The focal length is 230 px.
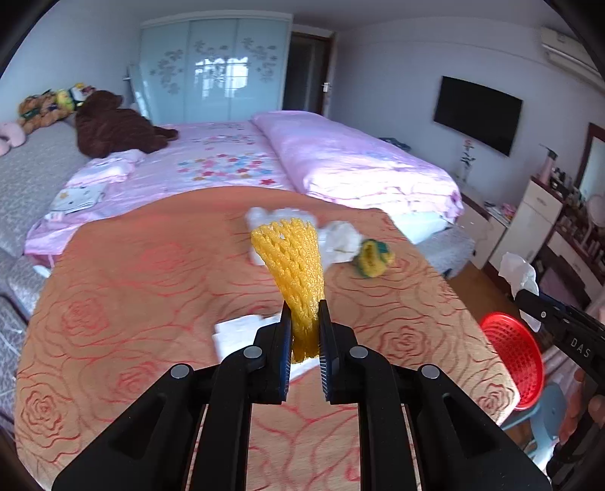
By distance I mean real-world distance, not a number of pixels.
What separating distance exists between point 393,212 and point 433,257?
32.3 cm

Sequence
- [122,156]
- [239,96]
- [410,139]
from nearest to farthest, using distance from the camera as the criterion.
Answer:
[122,156]
[410,139]
[239,96]

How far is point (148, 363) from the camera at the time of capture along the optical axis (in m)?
0.16

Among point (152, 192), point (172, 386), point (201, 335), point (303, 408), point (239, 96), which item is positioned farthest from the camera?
point (239, 96)

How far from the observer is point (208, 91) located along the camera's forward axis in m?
2.60

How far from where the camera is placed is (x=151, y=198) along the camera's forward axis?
0.66m

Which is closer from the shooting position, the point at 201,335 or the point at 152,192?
the point at 201,335

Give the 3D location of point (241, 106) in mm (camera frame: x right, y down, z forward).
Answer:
(-918, -2181, 2918)

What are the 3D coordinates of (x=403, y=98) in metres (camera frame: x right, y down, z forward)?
(1.190, -1.810, 2.115)

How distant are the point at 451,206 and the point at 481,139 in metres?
1.15

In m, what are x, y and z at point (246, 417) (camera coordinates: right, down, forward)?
(-0.015, 0.044, 0.049)

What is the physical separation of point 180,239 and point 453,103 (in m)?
2.42

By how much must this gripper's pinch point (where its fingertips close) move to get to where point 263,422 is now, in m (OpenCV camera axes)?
(-0.030, 0.101, 0.017)

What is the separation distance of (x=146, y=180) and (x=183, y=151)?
420 millimetres

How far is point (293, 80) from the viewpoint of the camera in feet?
10.12

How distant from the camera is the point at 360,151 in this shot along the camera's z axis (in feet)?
2.92

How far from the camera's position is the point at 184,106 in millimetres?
2601

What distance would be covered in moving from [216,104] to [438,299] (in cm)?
365.4

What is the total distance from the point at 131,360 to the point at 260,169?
0.89m

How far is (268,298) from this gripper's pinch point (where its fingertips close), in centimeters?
12.5

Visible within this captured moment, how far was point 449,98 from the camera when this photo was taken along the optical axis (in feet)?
4.97

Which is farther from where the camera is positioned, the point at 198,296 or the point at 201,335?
the point at 198,296

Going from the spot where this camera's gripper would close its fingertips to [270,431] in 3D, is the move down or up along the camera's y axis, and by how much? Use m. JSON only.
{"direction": "down", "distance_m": 0.106}

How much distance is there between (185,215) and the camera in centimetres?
35.0

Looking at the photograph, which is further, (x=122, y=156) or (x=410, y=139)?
(x=410, y=139)

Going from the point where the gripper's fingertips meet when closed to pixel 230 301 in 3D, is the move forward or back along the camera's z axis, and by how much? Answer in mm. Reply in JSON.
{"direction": "forward", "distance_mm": 105}

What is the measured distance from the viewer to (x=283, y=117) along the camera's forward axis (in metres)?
1.54
